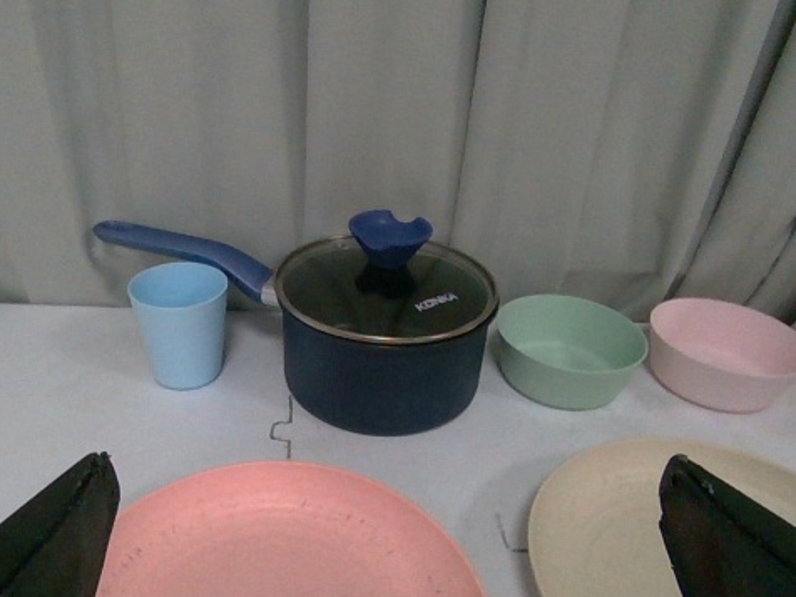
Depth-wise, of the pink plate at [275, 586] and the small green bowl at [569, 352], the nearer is the pink plate.
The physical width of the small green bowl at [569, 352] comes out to 12 cm.
